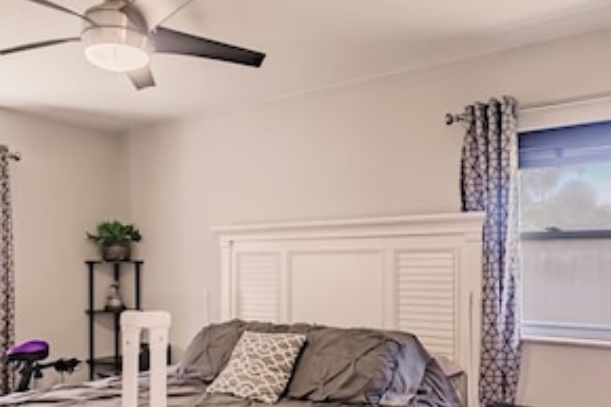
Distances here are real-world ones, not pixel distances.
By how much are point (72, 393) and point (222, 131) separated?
2.23 m

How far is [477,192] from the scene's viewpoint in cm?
316

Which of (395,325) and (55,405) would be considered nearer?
(55,405)

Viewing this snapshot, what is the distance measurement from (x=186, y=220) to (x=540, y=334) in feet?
8.34

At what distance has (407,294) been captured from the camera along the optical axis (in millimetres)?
3337

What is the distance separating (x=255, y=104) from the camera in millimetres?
4181

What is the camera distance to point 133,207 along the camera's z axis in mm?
4799

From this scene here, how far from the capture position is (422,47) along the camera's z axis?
10.6 ft

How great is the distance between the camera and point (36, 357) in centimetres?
352

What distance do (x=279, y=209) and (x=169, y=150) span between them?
45.0 inches

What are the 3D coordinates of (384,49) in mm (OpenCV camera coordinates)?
(384, -771, 3257)

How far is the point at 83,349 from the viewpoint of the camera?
447 cm

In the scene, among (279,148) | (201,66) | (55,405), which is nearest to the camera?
(55,405)

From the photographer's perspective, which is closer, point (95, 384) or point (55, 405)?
point (55, 405)

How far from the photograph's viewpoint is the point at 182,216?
450cm

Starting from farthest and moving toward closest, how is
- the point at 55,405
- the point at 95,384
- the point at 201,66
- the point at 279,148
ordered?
the point at 279,148
the point at 201,66
the point at 95,384
the point at 55,405

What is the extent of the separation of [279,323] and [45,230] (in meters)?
1.92

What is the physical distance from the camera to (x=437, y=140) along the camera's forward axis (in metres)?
3.43

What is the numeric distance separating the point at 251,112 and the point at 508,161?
5.92 feet

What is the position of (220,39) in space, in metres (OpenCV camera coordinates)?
(-0.43, -0.78, 3.00)

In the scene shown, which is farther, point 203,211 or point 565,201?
point 203,211

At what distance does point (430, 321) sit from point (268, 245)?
1163 millimetres

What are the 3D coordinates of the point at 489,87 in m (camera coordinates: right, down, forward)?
(0.92, -0.58, 3.30)
